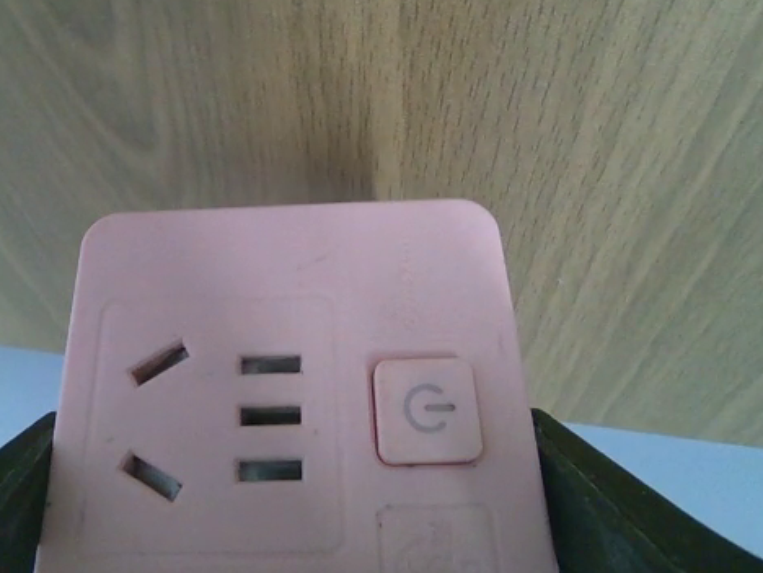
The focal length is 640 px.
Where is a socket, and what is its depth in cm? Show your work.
Pixel: (294, 421)
Edges: (62, 401), (525, 401)
Span in pixels = 525 - 62 = 463 px
Physical span ≈ 5.7 cm
Depth = focal length * physical span / span in pixels = 640 * 5.7 / 463 = 7.9 cm
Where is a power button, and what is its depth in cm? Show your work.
Pixel: (429, 423)
Edges: (426, 360), (429, 463)
Span in pixels = sqrt((429 - 426)^2 + (463 - 360)^2) = 103 px
Physical span ≈ 1.2 cm
Depth = focal length * physical span / span in pixels = 640 * 1.2 / 103 = 7.5 cm
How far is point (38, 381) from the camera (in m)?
0.299
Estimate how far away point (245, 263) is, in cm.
8.7
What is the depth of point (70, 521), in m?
0.073
